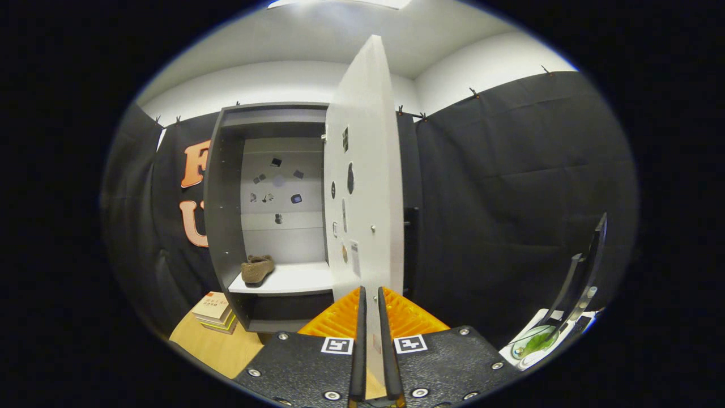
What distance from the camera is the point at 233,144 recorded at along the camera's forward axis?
0.511 metres

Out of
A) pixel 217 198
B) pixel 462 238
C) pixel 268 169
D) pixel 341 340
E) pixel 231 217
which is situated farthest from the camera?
pixel 462 238

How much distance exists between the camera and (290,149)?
72.5cm

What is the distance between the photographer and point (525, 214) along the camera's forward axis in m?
0.613

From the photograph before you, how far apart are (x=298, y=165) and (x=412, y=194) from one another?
664 mm

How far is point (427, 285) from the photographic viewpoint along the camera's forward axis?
1130 mm

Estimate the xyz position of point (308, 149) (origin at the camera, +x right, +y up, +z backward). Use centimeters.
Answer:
(-26.0, 31.7, -75.6)

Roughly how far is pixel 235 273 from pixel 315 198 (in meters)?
0.473

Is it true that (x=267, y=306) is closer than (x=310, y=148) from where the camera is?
Yes

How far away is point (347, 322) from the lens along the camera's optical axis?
3.57 inches

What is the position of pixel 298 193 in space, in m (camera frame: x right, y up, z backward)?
(-0.290, 0.086, -0.738)

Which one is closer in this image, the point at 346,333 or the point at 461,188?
the point at 346,333

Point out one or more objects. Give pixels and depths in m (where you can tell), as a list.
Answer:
- round greenish dish [535,343]
- shoe cabinet door [362,170]
- smooth white shelf [294,280]: 0.522 m
- slim dark stand [583,272]
- light wooden floor [221,348]

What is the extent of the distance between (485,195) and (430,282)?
0.736 metres

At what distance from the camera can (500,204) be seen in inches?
28.85

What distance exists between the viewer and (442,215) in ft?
3.554

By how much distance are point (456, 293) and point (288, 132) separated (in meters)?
1.300

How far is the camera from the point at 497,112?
2.144 ft
